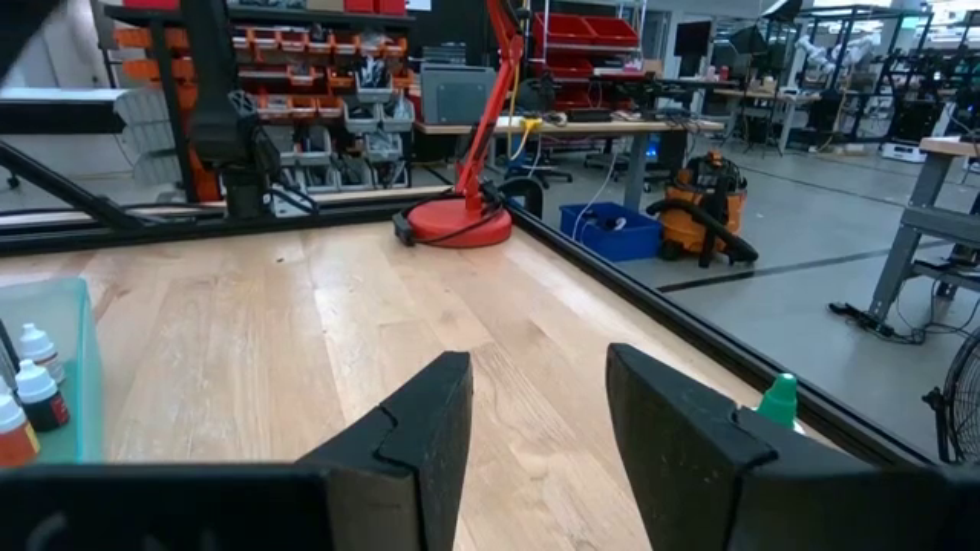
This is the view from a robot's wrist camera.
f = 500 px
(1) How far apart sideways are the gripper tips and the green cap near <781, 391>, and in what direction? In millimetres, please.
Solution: I'd say 103 mm right.
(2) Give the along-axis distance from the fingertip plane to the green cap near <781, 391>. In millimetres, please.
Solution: 70 mm ahead.
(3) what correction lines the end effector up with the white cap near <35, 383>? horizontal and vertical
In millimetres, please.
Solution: 292 mm left and 112 mm down in the gripper's own frame.
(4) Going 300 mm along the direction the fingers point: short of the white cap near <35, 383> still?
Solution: No.
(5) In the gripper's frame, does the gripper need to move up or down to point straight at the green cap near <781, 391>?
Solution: For pointing at the green cap near <781, 391>, the required vertical shift in the gripper frame is down.
